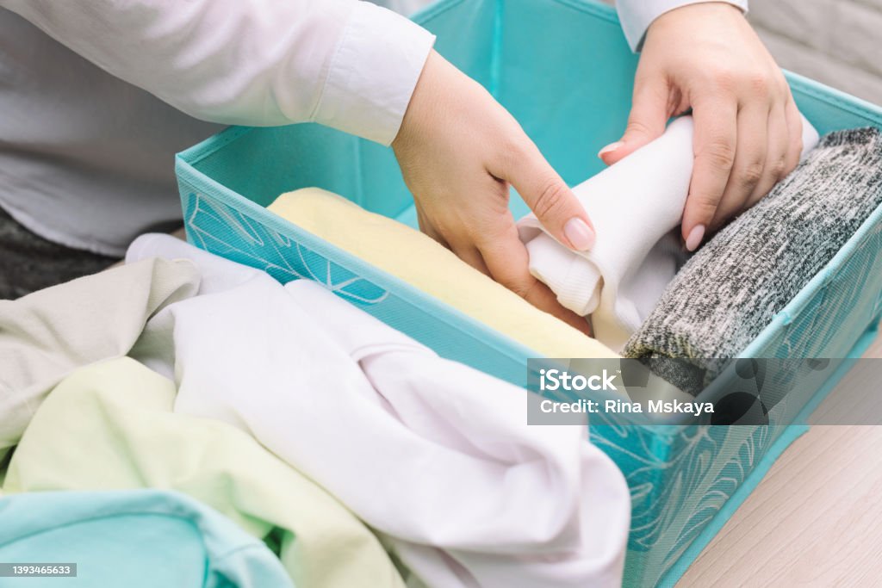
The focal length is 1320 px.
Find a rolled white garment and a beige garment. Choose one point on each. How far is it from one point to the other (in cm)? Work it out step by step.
Rolled white garment: pixel (626, 235), depth ≈ 71.7 cm
Beige garment: pixel (432, 269), depth ≈ 70.4 cm
Offset in the image plane ≈ 10.7 cm
Depth offset = 71.7 − 70.4 = 1.3 cm
Total distance = √(offset in the image plane² + depth offset²) = √(10.7² + 1.3²) = 10.8 cm
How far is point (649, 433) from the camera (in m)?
0.59
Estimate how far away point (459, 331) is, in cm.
63.2
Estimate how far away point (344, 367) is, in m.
0.62
